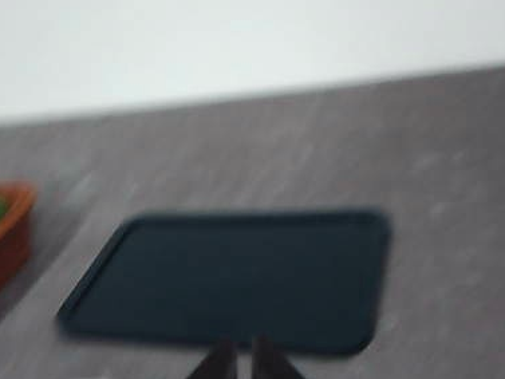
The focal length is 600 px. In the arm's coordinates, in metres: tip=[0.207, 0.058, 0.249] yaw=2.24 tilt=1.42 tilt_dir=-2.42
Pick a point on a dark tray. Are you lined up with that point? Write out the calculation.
Dark tray: at (232, 279)
Going straight down, the gripper lands: below the image
Gap right in the image ≈ -0.070 m
Gap up in the image ≈ 0.310 m
Image right, in the arm's axes = (cos(yaw), sin(yaw)) = (cos(2.24), sin(2.24)) = (-0.620, 0.784)
Image up, in the arm's axes = (-sin(yaw), cos(yaw)) = (-0.784, -0.620)
Move = gap right * image right + gap up * image up = -0.070 * (-0.620, 0.784) + 0.310 * (-0.784, -0.620) = (-0.200, -0.247) m
Goal = tip + move = (0.207, 0.058) + (-0.200, -0.247) = (0.007, -0.189) m
Distance to move = sqrt((-0.200)^2 + (-0.247)^2) = 0.318 m
Lined up (within 0.02 m)? 0.318 >= 0.02, so no
